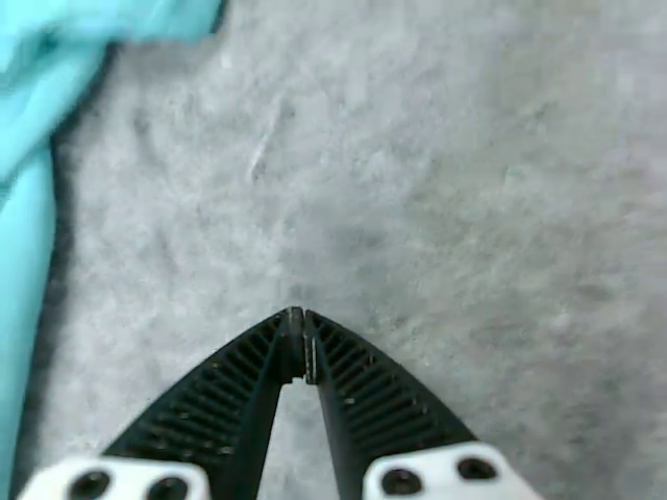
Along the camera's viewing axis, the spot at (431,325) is 13.9 cm out.
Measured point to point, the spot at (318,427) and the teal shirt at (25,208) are 10.5 cm apart.
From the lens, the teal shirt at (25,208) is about 13.5 cm away.
